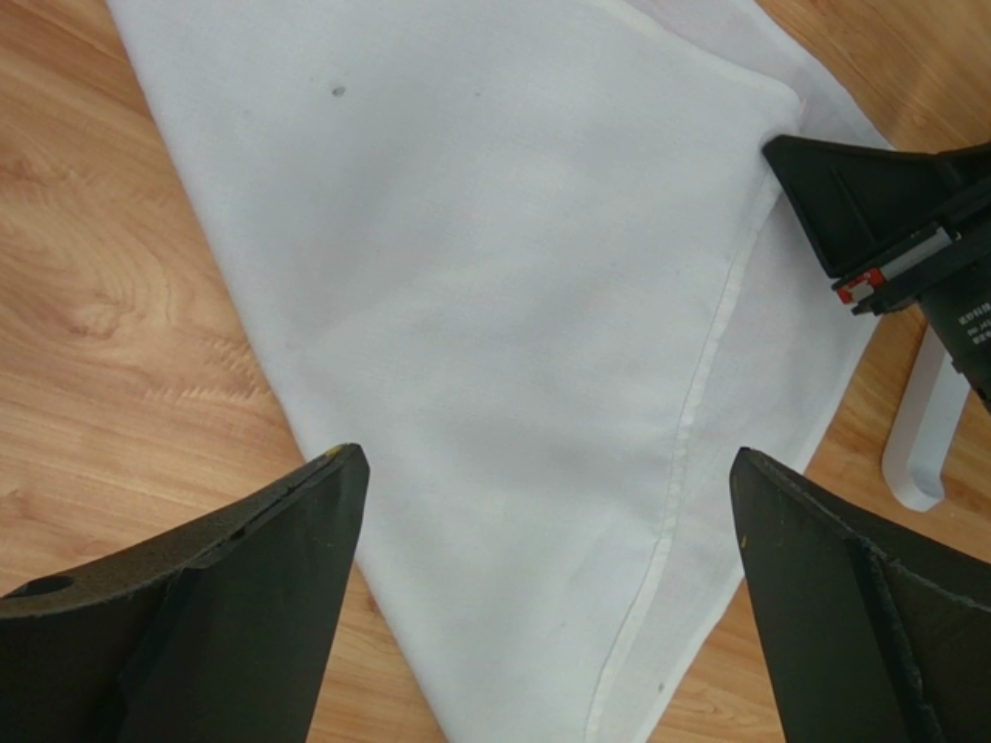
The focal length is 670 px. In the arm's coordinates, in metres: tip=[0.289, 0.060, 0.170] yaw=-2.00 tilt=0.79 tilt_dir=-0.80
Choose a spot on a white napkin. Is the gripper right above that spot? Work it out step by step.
White napkin: at (544, 316)
Spot straight below the gripper: (423, 365)
Error right in the picture ~ 0.057 m
Error up in the picture ~ 0.022 m
Picture right, in the arm's axes = (cos(yaw), sin(yaw)) = (cos(-2.00), sin(-2.00)) = (-0.416, -0.909)
Picture up, in the arm's axes = (-sin(yaw), cos(yaw)) = (0.909, -0.416)
Move = error right * picture right + error up * picture up = 0.057 * (-0.416, -0.909) + 0.022 * (0.909, -0.416) = (-0.004, -0.061) m
Goal = tip + move = (0.289, 0.060) + (-0.004, -0.061) = (0.285, -0.001) m
Distance to move = sqrt((-0.004)**2 + (-0.061)**2) = 0.061 m
Lined up (within 0.02 m)? 0.061 >= 0.02, so no
